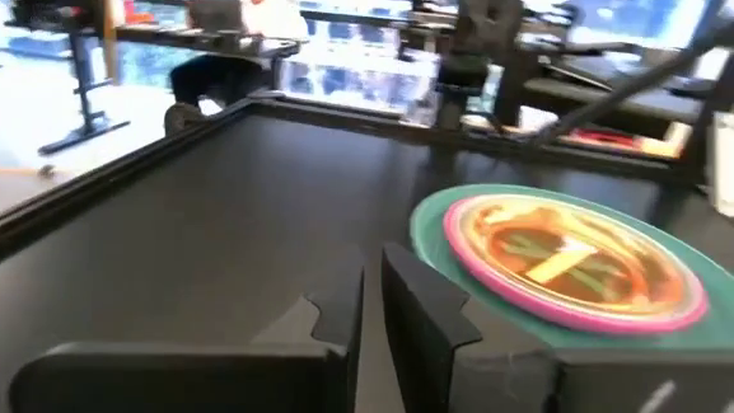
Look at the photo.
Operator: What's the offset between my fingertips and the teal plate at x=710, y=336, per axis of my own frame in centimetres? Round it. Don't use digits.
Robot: right by twenty-four centimetres; down by thirteen centimetres; forward by thirteen centimetres
